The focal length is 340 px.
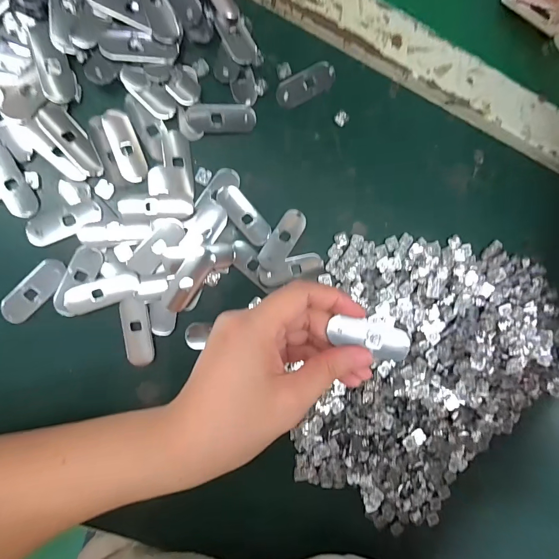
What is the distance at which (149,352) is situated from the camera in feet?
0.800

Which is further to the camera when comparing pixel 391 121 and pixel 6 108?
pixel 391 121

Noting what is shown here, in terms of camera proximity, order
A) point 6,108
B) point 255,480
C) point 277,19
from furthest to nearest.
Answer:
point 255,480 → point 277,19 → point 6,108

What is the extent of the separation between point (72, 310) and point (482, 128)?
1.147 feet

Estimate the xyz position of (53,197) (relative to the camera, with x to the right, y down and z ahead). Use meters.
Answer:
(-0.156, -0.057, 0.233)

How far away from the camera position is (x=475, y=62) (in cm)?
27.5

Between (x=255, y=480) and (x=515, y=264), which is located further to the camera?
(x=255, y=480)

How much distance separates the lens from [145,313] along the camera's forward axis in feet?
0.793

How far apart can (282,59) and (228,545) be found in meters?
0.399

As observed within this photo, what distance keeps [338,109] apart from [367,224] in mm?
92

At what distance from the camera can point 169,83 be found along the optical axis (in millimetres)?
240

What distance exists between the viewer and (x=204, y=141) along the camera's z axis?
0.813ft

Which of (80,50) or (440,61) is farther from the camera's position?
(440,61)

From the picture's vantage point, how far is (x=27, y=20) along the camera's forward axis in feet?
0.719

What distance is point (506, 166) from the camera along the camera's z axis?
0.282 meters

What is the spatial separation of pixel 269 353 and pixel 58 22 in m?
0.257

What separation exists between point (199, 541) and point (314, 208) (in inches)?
11.51

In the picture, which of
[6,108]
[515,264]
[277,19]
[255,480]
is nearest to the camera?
[6,108]

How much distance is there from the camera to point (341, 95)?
0.263 metres

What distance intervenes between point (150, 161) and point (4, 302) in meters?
0.138

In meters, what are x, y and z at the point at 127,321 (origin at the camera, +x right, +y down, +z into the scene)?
(-0.108, 0.030, 0.240)

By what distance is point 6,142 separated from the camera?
8.85 inches

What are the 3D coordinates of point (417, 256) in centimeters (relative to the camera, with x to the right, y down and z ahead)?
(11.2, -1.8, 27.2)
